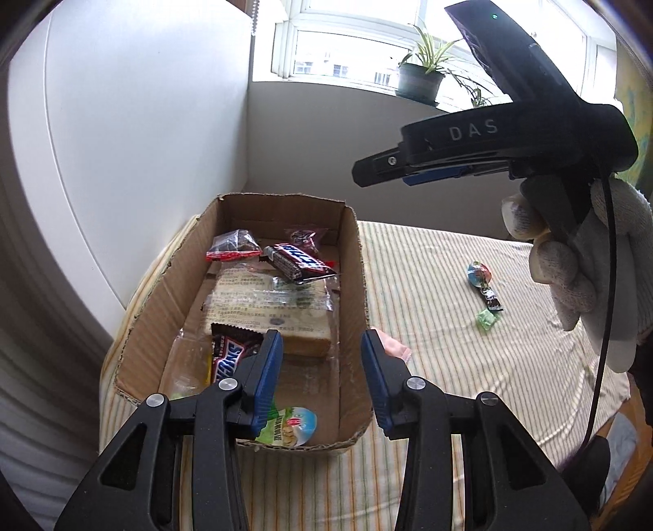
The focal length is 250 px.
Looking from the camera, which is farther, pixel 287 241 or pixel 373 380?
pixel 287 241

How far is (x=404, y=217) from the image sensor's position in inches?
33.16

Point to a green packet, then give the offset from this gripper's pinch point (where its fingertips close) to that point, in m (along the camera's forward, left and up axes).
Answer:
[287,428], offset (0.012, 0.023, -0.070)

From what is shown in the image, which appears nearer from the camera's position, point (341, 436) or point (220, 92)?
point (341, 436)

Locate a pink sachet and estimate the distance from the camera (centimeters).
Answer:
(393, 347), 22.4 centimeters

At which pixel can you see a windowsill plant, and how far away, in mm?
(420, 77), 524 mm

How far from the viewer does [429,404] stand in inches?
2.53

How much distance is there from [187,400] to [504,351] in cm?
31.4

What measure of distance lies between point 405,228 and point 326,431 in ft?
1.045

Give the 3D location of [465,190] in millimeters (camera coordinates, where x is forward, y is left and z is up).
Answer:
(764, -517, 290)

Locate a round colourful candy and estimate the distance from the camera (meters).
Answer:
(478, 273), 0.299 meters

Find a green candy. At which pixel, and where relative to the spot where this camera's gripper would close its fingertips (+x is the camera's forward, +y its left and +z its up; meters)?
(486, 317), offset (0.130, -0.205, -0.023)

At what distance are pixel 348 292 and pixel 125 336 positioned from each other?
0.225 meters

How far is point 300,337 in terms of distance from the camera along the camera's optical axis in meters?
0.188

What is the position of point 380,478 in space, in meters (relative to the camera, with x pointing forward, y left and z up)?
(0.137, -0.044, -0.156)

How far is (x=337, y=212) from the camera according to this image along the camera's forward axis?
296 millimetres

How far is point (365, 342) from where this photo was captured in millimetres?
105

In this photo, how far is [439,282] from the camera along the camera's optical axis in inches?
11.93

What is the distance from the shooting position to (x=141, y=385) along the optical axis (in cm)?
13.6

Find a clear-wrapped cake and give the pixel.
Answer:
(270, 302)

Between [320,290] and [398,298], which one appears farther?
[398,298]

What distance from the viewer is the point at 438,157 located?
3.51 inches

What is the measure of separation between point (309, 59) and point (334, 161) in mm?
895
